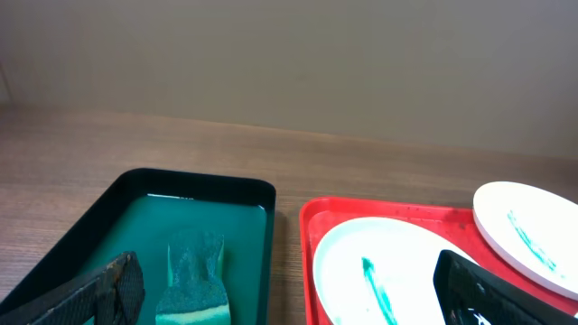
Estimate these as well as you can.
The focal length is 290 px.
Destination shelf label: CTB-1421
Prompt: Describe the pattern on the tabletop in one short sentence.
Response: The tabletop has a brown wood-grain pattern.

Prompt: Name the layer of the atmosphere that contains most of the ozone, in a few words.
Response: The stratosphere

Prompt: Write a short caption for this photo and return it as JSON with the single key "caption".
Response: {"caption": "A robot gripper above a table with trays, white plates and a teal cloth"}

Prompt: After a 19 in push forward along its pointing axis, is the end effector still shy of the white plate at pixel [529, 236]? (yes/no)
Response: no

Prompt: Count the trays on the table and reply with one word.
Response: Two

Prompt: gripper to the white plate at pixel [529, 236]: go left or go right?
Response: right

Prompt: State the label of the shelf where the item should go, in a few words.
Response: CTB-1421

